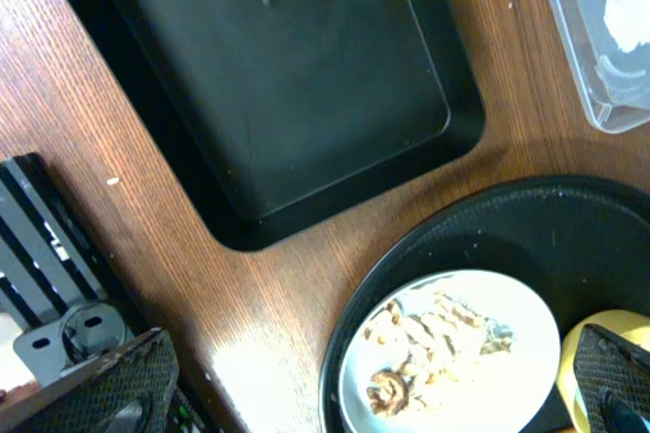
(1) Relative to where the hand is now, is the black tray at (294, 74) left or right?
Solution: That's left.
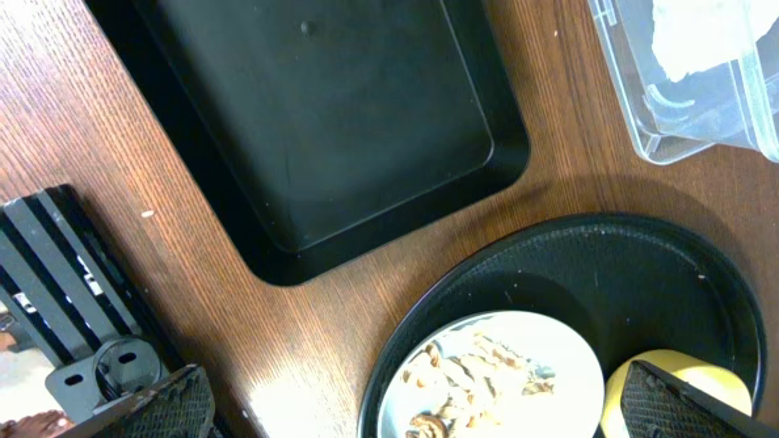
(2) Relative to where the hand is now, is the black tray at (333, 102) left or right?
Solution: That's left.
